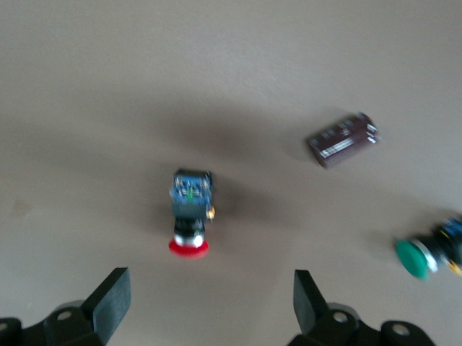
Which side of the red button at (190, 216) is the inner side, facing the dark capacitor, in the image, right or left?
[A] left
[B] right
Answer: B
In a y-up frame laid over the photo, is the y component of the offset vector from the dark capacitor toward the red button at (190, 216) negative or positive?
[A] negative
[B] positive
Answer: A
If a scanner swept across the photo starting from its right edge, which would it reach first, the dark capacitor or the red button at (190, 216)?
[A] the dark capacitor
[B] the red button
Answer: A
